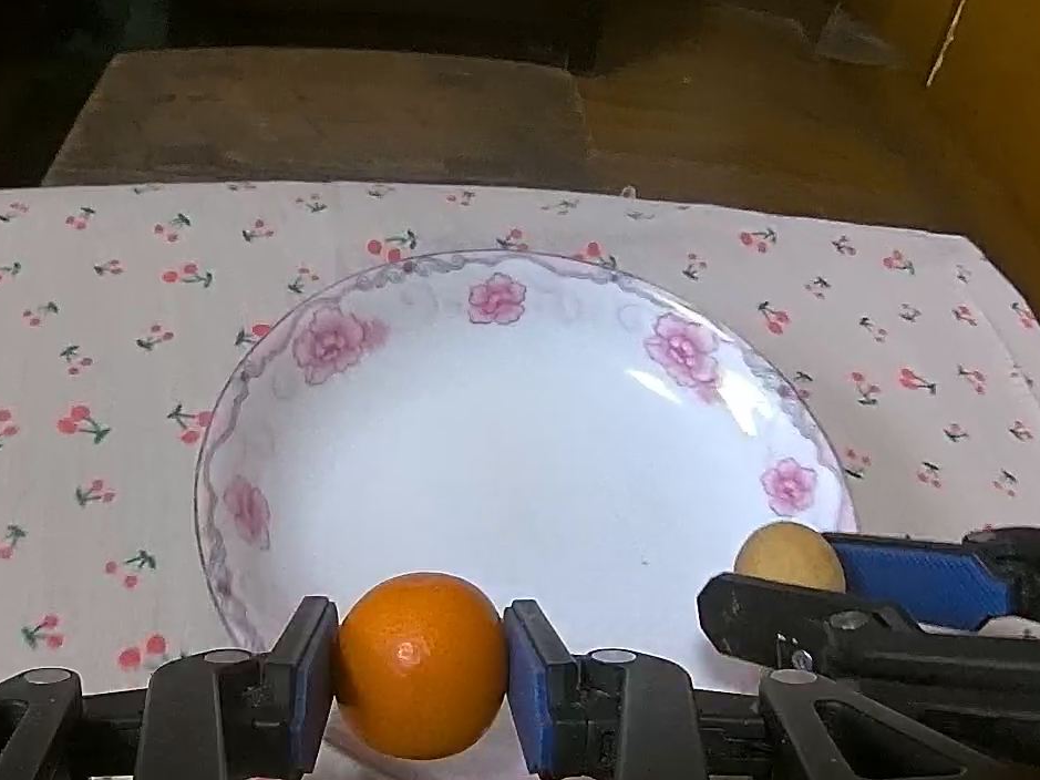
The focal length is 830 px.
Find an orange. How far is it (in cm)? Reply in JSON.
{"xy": [419, 648], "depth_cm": 13.5}
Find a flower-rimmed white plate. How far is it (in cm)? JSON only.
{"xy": [524, 423], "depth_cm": 26.3}
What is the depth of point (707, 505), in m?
0.25
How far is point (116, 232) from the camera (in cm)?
31.5
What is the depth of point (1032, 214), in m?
0.74
